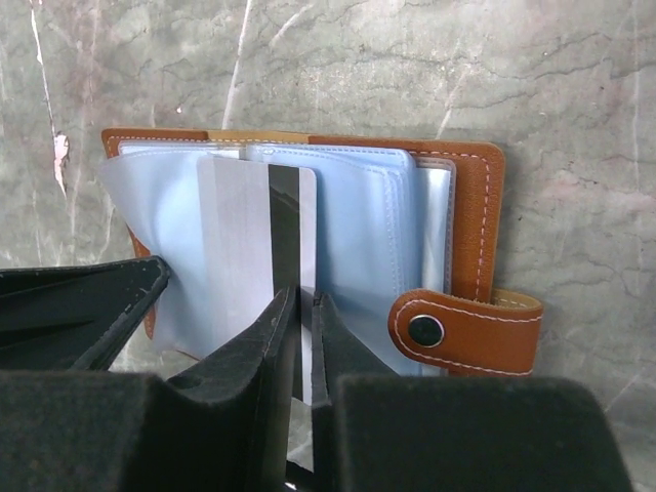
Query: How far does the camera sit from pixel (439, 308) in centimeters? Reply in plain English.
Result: Maybe 11.8 centimetres.
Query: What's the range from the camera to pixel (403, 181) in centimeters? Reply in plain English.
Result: I'd say 12.2 centimetres.
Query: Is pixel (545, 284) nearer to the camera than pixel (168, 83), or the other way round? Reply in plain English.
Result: pixel (545, 284)
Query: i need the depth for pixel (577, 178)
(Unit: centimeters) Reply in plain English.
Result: 11.1 centimetres, roughly.
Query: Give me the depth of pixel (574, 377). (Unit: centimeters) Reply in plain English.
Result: 12.5 centimetres.
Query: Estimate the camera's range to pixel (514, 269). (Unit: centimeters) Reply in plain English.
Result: Pixel (514, 269) sits about 12.5 centimetres away.
